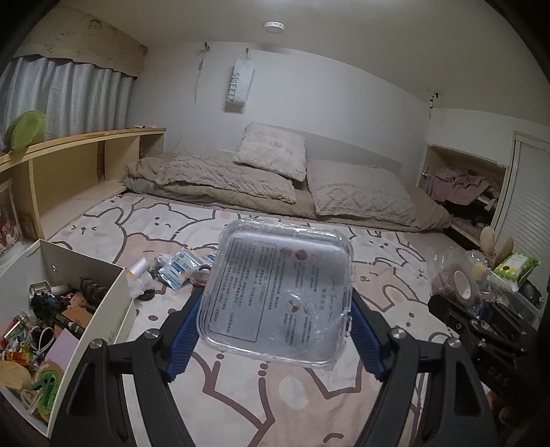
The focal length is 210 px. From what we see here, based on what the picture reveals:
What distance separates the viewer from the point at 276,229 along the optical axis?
0.109 m

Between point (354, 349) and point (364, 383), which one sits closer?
point (364, 383)

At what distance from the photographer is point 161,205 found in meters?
0.786

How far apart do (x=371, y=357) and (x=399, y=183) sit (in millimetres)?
1406

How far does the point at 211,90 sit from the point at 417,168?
164.9cm

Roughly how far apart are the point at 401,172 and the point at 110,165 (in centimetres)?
199.7

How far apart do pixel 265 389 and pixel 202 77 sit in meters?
1.504

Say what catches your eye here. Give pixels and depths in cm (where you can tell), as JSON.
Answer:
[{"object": "small bottle", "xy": [138, 268], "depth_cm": 41.4}, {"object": "white box", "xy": [113, 309], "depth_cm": 23.7}, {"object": "clear square plastic case", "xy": [277, 292]}, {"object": "green pack", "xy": [512, 266]}]

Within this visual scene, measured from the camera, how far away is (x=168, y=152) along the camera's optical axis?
109.8 centimetres

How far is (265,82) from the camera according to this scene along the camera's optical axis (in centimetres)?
105.4

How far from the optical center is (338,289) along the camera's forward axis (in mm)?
98

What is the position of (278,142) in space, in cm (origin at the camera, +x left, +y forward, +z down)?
(-3.1, 106.7, -50.2)

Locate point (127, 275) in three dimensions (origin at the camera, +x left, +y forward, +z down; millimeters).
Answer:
(314, 370, 88)

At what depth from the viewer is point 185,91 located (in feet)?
3.391

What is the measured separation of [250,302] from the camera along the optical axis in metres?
0.094

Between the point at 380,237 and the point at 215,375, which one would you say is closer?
the point at 215,375

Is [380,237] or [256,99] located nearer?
[380,237]

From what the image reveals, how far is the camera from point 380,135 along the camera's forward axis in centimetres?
125.2
